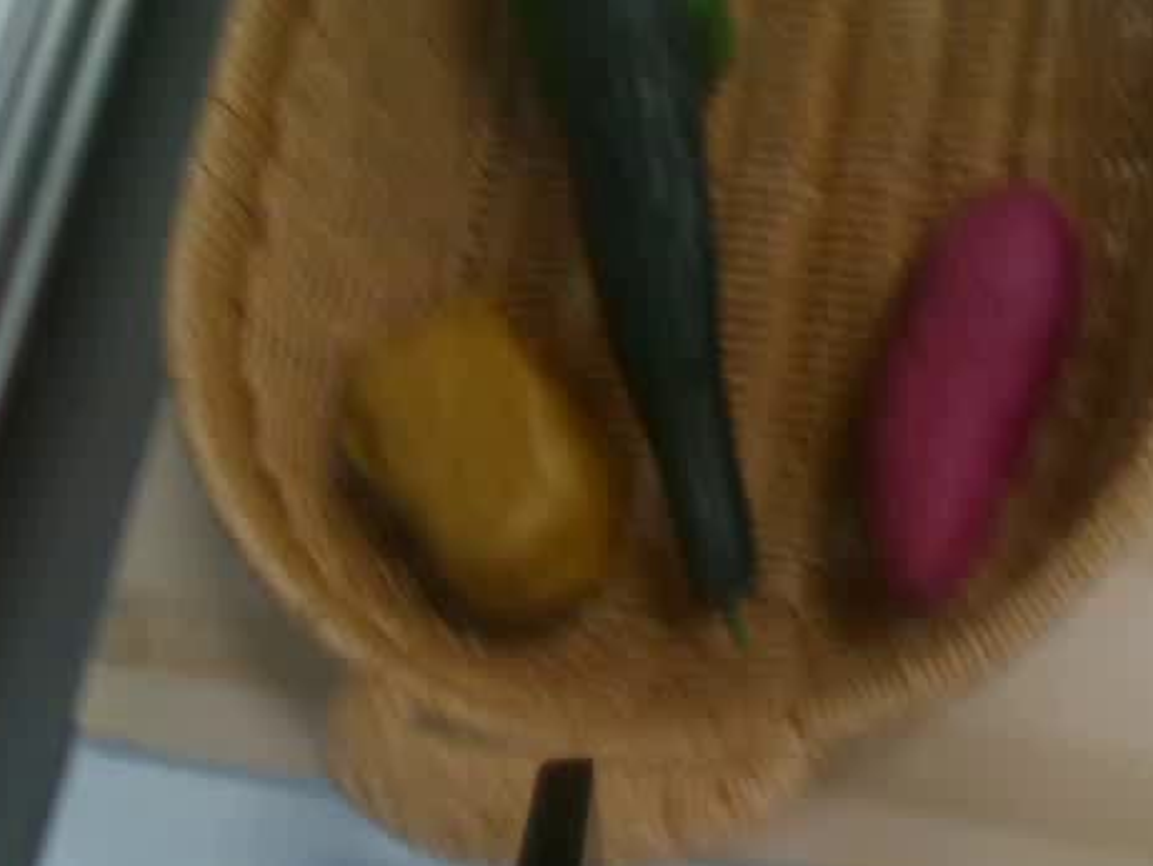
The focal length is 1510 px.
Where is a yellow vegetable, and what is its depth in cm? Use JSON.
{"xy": [478, 461], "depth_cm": 37.5}
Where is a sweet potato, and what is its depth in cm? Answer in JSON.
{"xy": [971, 389], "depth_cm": 36.1}
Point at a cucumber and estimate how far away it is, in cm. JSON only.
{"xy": [649, 239], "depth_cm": 36.1}
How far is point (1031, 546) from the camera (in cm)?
36.3
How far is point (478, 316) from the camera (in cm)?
39.0
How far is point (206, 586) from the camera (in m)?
0.44
